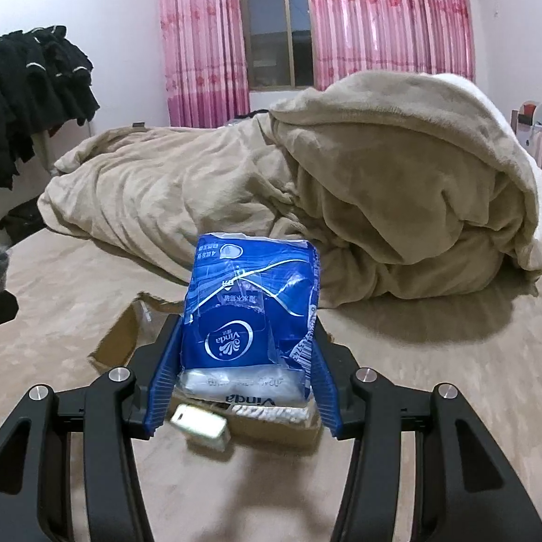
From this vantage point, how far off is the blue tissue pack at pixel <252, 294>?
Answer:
4.3 inches
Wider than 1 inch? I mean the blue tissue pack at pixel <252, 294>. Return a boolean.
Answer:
True
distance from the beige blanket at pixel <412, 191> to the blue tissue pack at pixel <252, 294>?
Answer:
10.0 inches
